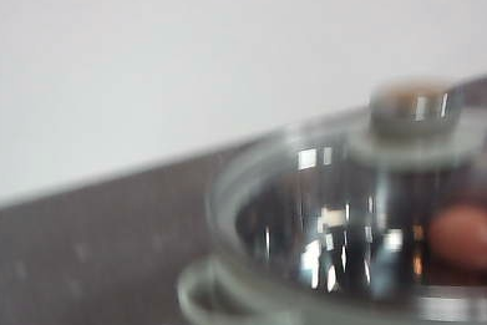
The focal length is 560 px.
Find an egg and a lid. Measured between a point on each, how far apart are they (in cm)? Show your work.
Egg: pixel (472, 238), depth ≈ 38.6 cm
Lid: pixel (419, 204), depth ≈ 40.9 cm
Offset in the image plane ≈ 3.6 cm
Depth offset = 40.9 - 38.6 = 2.3 cm
Distance = √(offset in the image plane² + depth offset²) = √(3.6² + 2.3²) = 4.3 cm
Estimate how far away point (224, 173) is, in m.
0.374
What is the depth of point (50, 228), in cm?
65.8
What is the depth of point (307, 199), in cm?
40.7
